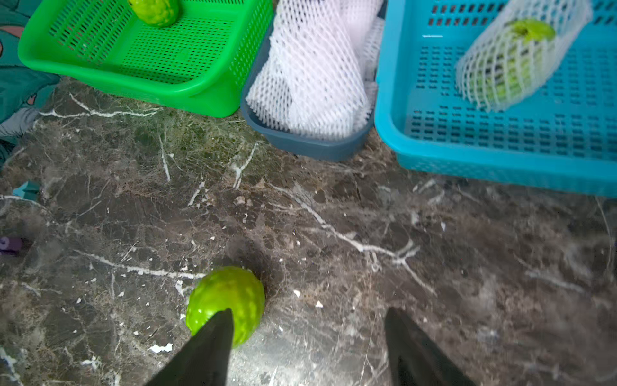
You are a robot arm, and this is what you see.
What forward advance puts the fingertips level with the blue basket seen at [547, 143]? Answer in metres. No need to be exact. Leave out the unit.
0.19

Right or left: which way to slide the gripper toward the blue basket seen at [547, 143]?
right

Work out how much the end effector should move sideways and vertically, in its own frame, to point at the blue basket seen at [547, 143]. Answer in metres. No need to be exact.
right 0.28, up 0.03

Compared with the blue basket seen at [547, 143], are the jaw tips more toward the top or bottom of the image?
bottom

